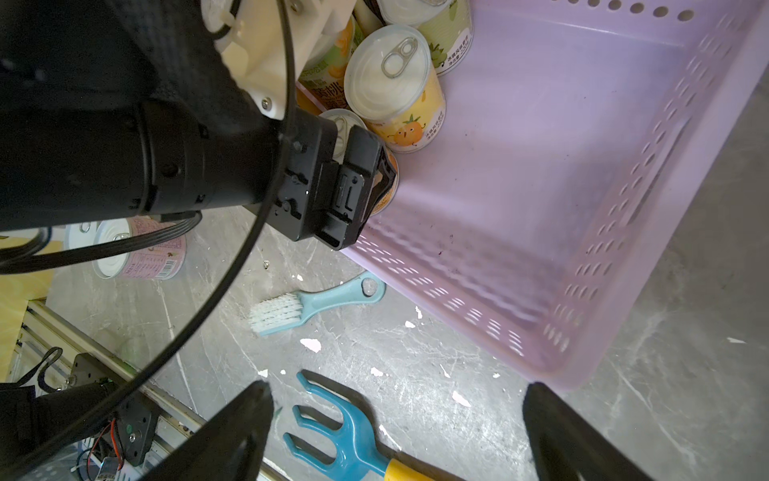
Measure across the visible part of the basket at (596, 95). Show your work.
Real size ≈ 21.2 cm
Edge pixels: (444, 77), (684, 212)
Size in pixels = sqrt((684 - 444)^2 + (212 - 77)^2) = 275 px
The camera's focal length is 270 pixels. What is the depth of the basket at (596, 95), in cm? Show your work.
Distance = focal length * real size / size in pixels = 270 * 21.2 / 275 = 20.8 cm
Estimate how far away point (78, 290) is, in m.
0.451
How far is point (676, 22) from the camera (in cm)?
19.1
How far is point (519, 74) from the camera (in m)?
0.241
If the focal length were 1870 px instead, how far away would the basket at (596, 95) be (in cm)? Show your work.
Distance = focal length * real size / size in pixels = 1870 * 21.2 / 275 = 144.2 cm
